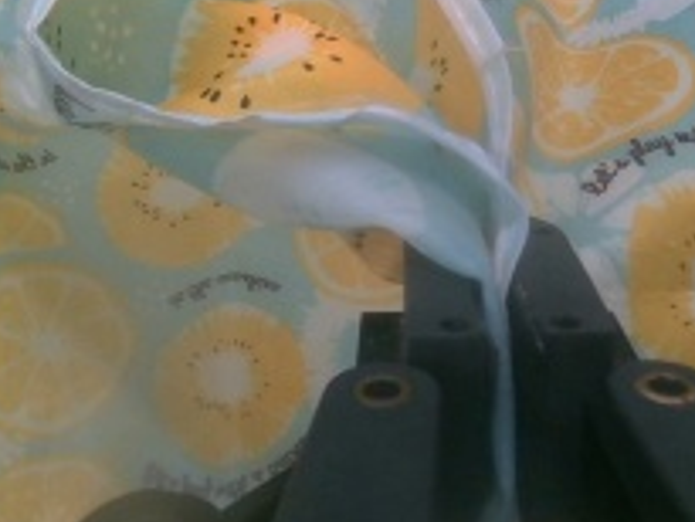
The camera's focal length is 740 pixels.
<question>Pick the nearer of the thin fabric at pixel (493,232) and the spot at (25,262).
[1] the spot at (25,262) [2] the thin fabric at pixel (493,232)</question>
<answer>2</answer>
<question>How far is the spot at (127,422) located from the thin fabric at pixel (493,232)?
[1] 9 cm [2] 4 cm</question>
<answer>1</answer>
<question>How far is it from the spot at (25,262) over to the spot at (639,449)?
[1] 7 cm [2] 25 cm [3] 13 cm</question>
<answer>3</answer>
